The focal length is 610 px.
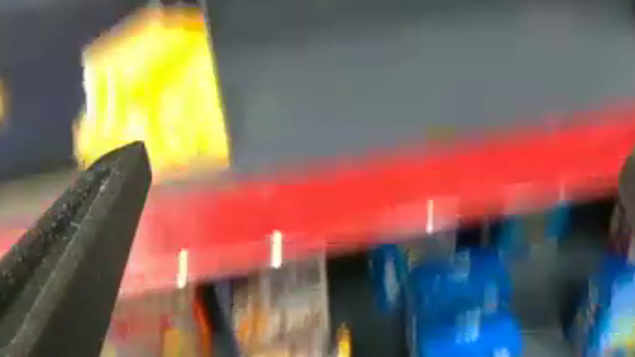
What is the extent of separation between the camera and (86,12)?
26.2cm

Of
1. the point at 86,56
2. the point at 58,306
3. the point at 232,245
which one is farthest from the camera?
the point at 232,245

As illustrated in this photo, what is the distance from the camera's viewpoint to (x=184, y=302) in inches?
25.71

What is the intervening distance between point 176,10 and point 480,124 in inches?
6.83

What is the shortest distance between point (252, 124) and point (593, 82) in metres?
0.207

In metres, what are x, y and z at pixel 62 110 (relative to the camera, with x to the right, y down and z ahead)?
(-0.119, -0.032, 0.286)

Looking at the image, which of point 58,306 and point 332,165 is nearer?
point 58,306

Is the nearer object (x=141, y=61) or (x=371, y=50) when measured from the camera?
(x=141, y=61)

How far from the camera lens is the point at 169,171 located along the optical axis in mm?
318

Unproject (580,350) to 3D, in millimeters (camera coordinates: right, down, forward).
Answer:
(301, 196, 667)

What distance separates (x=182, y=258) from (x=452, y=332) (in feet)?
1.102

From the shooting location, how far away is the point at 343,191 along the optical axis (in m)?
0.325

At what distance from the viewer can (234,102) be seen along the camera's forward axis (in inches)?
14.37

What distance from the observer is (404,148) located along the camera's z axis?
1.074ft

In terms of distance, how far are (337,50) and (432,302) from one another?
1.002 feet

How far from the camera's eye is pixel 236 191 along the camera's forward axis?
314 millimetres

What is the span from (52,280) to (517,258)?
0.744 metres

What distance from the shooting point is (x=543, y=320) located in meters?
0.713

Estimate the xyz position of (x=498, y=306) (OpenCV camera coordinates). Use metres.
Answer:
(0.184, 0.129, 0.597)

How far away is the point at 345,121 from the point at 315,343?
265 millimetres

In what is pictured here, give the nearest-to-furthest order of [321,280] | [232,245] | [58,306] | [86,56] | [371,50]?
[58,306] → [86,56] → [232,245] → [371,50] → [321,280]

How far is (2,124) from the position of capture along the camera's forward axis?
0.932ft

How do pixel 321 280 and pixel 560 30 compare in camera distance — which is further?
pixel 321 280
